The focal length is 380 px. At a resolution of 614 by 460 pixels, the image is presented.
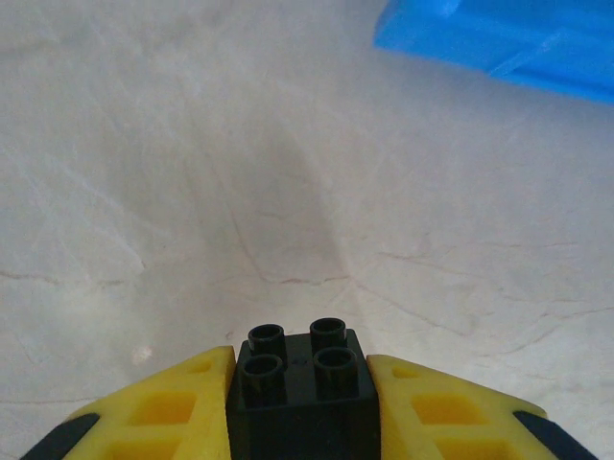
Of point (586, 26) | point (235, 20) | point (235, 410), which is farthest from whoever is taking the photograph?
point (235, 20)

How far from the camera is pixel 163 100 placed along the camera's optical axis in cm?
14.1

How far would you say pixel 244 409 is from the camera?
0.249ft

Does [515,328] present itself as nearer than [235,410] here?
No

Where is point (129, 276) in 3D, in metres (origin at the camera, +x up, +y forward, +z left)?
(-0.018, 0.148, 0.068)

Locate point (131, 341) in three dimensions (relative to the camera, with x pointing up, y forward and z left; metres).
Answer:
(-0.045, 0.152, 0.069)

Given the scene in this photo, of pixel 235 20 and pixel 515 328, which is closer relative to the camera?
pixel 235 20

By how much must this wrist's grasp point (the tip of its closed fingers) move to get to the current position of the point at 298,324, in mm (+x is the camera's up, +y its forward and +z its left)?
(-4, 65, 2)

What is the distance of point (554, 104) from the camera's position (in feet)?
0.507

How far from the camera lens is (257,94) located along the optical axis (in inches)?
5.65

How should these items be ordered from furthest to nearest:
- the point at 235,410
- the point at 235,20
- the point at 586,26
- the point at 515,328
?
the point at 515,328
the point at 235,20
the point at 586,26
the point at 235,410

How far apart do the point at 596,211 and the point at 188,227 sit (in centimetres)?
17.4

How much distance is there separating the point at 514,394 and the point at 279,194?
0.464ft

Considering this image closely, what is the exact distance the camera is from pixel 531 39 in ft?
0.334

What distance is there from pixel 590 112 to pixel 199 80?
161 mm

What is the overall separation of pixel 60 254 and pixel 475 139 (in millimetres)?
171

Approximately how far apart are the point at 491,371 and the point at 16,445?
205mm

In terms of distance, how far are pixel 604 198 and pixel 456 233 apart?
0.069 m

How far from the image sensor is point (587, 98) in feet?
0.489

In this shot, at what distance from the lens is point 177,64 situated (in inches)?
5.48

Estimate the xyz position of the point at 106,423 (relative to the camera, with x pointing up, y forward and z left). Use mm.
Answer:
(-31, 60, 31)

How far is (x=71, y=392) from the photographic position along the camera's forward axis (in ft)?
0.500

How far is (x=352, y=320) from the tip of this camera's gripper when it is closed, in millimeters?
70

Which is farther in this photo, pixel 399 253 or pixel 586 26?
pixel 399 253

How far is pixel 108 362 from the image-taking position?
0.499ft

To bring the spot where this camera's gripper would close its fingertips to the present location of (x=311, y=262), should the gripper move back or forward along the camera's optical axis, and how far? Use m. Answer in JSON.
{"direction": "forward", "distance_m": 0.062}

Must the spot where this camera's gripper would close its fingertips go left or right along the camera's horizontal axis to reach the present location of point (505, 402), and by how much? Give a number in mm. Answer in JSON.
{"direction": "right", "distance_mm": 35}
